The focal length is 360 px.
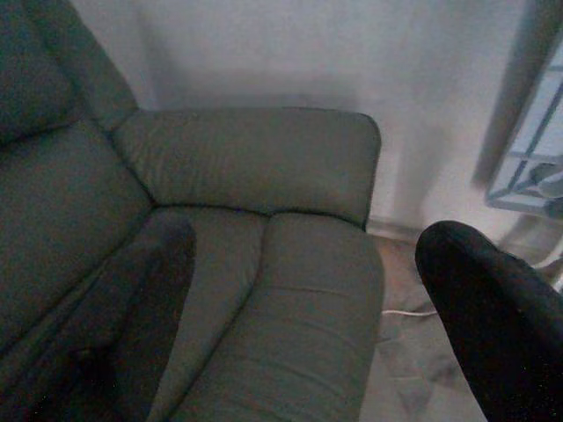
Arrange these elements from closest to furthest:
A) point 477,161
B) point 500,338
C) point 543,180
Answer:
point 500,338 → point 543,180 → point 477,161

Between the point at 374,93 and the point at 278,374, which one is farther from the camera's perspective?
the point at 374,93

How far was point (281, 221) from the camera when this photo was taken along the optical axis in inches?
28.05

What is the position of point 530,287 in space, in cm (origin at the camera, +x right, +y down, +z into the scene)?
(4.5, 1.4, 6.5)

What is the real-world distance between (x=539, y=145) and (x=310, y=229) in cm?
62.5

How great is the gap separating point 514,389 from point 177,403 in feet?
1.69

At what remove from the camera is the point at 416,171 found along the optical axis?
3.716 ft

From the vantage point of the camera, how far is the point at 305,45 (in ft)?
3.30

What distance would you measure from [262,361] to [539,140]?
2.697 feet

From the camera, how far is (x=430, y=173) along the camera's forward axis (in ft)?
3.67

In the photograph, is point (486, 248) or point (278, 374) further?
point (278, 374)

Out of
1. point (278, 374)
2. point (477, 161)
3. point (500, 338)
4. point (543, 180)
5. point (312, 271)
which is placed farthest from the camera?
point (477, 161)

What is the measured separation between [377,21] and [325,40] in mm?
145

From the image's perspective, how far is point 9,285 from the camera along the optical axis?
23.00 inches

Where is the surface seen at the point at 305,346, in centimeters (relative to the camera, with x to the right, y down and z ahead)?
(3.1, 19.9, 52.3)

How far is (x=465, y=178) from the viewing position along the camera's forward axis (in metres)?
1.09

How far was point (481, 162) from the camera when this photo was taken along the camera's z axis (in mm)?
1036

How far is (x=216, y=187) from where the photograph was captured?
79.0 cm

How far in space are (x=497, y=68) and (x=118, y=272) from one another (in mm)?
1042

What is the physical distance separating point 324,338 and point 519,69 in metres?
0.80

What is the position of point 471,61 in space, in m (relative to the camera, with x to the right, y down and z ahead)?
(0.465, -0.372, 0.884)

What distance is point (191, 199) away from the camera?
2.702 feet

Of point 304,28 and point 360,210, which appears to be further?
point 304,28
